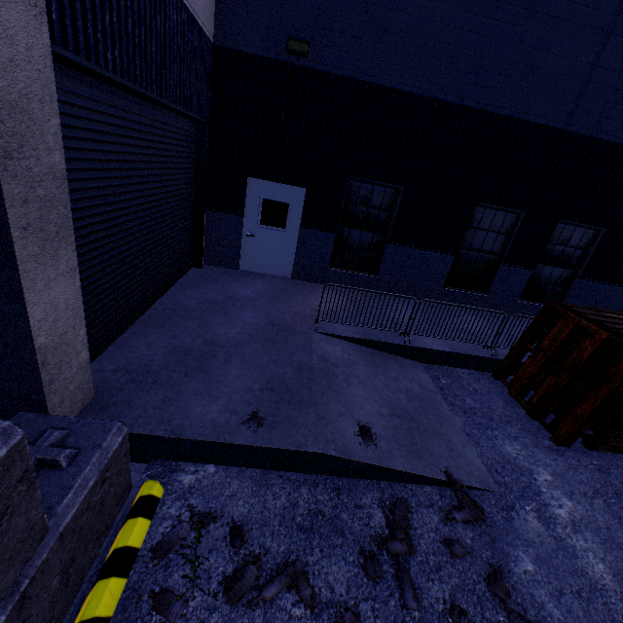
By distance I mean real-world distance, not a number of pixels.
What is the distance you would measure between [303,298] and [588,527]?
6.23 m

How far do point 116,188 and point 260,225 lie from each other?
4.43m

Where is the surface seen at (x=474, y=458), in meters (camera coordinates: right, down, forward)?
(2.39, 2.15, 4.56)

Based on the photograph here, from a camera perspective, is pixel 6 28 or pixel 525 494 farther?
pixel 525 494

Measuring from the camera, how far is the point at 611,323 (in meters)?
5.50

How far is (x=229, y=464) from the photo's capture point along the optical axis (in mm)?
3711

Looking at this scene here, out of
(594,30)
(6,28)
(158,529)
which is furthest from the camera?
(594,30)

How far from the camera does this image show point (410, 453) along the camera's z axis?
165 inches

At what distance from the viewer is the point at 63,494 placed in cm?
229

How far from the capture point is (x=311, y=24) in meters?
6.68

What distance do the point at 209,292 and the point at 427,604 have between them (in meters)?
6.32

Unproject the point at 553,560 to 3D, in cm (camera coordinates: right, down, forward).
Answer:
(266, 274, 343)

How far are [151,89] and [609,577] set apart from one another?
8.24 meters

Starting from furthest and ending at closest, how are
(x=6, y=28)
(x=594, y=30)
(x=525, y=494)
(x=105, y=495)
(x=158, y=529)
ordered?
(x=594, y=30)
(x=525, y=494)
(x=158, y=529)
(x=105, y=495)
(x=6, y=28)

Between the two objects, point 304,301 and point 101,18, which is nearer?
point 101,18

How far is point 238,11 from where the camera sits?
6539 mm

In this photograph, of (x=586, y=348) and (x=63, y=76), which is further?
(x=586, y=348)

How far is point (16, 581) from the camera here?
1840 mm

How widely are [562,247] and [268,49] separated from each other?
31.0 ft

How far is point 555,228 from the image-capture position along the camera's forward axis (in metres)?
8.66

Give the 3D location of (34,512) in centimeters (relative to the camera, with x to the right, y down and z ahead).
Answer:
(-164, 119, 184)

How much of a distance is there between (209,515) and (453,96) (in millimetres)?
9327

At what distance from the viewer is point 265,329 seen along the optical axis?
6094 mm
